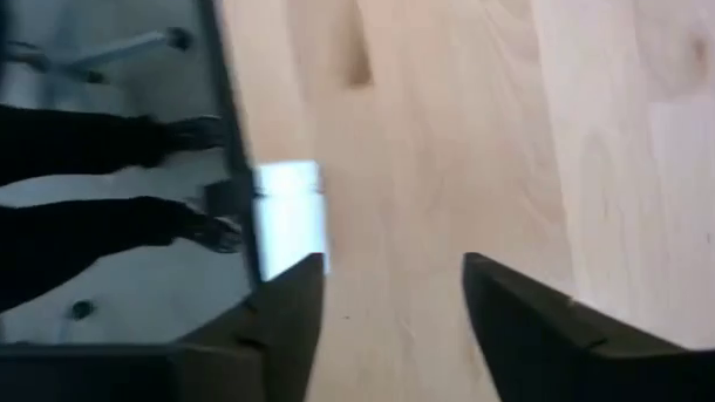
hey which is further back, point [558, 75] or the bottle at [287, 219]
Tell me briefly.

The bottle at [287, 219], it's more distant.

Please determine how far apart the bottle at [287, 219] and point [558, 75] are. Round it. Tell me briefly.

That's roughly 7 in.

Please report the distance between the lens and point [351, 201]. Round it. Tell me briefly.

Point [351, 201] sits about 10 in away.

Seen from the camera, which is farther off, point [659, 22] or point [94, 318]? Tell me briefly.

Point [94, 318], by depth.

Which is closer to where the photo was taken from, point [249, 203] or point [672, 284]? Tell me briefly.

Point [672, 284] is closest.

